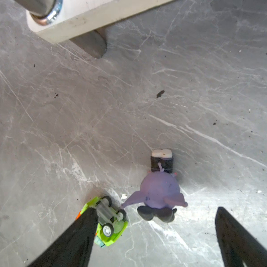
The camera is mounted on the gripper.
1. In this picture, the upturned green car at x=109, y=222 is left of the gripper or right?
Left.
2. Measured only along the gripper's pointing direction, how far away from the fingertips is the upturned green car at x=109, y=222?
3.5 centimetres.
